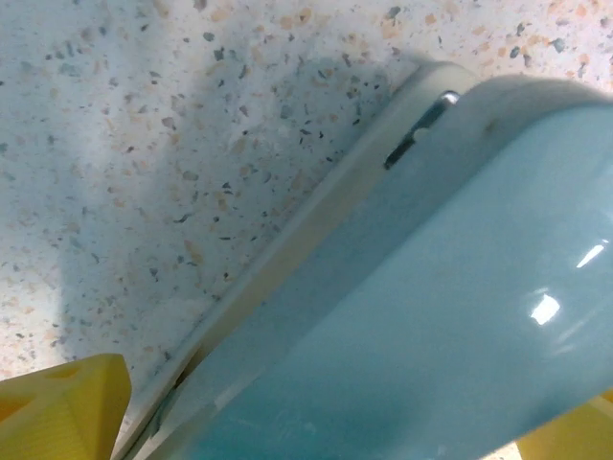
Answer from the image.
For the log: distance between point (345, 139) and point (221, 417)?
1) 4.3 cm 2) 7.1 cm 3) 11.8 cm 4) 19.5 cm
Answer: 2
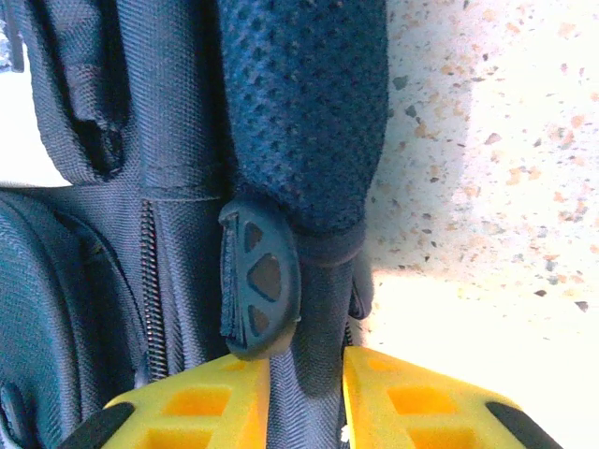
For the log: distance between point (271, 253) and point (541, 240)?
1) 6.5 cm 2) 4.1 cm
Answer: 1
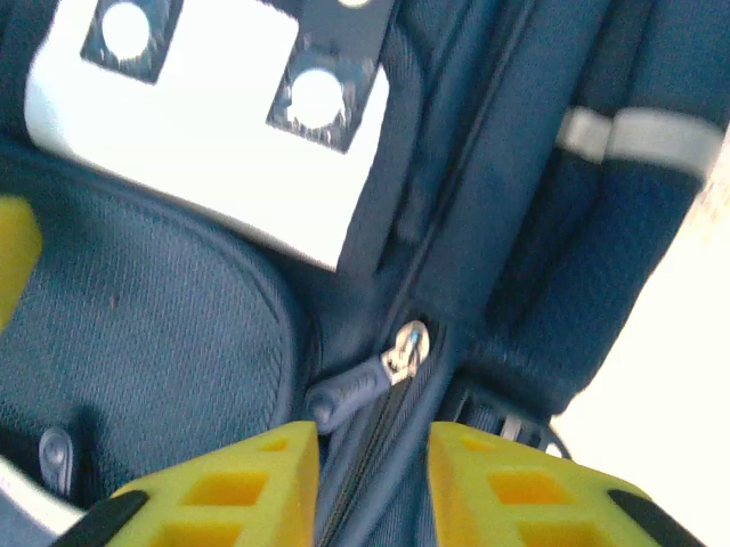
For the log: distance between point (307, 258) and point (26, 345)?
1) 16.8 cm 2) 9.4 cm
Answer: 2
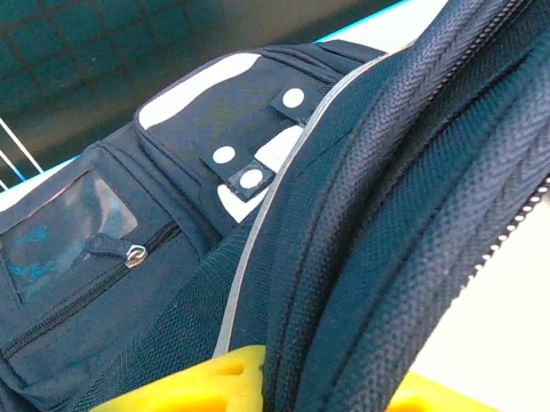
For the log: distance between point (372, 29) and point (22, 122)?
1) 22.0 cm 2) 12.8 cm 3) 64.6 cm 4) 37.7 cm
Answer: 4
